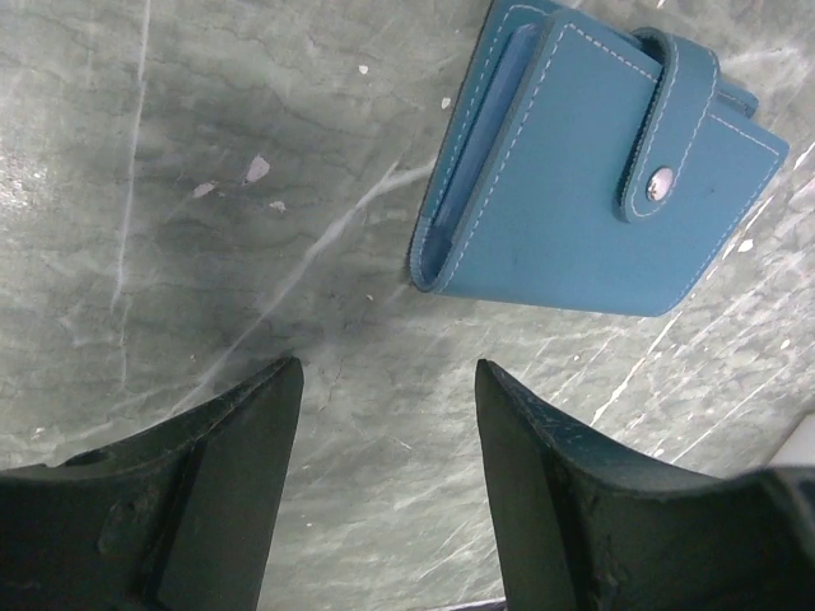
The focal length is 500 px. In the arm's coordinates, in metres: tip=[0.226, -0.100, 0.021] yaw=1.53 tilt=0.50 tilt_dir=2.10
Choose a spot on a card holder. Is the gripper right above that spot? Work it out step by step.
Card holder: at (604, 162)
Where the gripper would land: (389, 340)
Offset right in the image ≈ 0.054 m
Offset up in the image ≈ 0.057 m
Image right, in the arm's axes = (cos(yaw), sin(yaw)) = (cos(1.53), sin(1.53)) = (0.041, 0.999)
Image up, in the arm's axes = (-sin(yaw), cos(yaw)) = (-0.999, 0.041)
Move = offset right × image right + offset up × image up = 0.054 × (0.041, 0.999) + 0.057 × (-0.999, 0.041) = (-0.055, 0.056) m
Target = tip + move = (0.226, -0.100) + (-0.055, 0.056) = (0.171, -0.044) m
Length of the move = √((-0.055)² + 0.056²) = 0.078 m
Lined up (within 0.02 m)? 0.078 ≥ 0.02, so no
